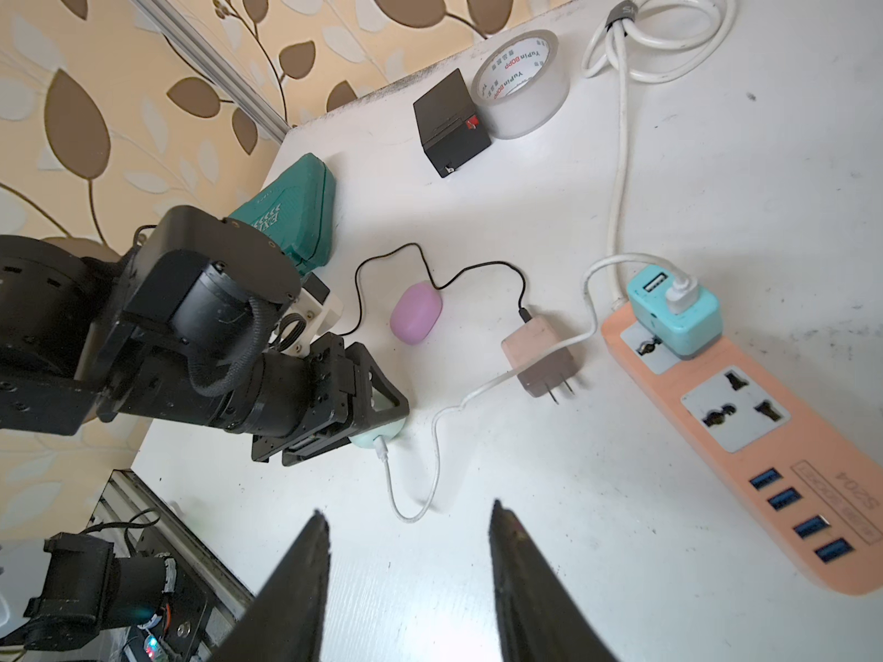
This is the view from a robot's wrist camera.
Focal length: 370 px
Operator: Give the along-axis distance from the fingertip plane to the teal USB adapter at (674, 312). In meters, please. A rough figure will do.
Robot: Approx. 0.11 m.
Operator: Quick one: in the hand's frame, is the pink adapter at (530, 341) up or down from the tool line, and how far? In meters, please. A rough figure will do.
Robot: You'd move 0.05 m down.
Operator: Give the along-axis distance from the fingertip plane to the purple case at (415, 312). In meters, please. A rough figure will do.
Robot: Approx. 0.27 m.
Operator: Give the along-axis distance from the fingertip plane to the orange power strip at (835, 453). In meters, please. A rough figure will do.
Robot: Approx. 0.07 m.
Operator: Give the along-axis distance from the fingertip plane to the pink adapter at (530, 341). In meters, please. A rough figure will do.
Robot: Approx. 0.19 m.
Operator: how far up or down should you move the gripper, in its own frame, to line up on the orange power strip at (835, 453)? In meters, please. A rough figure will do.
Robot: The gripper should go 0.04 m down.
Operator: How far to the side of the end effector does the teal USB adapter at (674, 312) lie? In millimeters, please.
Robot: 138 mm to the right or so.
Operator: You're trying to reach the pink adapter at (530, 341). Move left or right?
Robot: Right, judging by the image.
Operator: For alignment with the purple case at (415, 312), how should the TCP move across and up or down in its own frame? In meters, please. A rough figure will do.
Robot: Shift 0.01 m to the right and 0.07 m down.
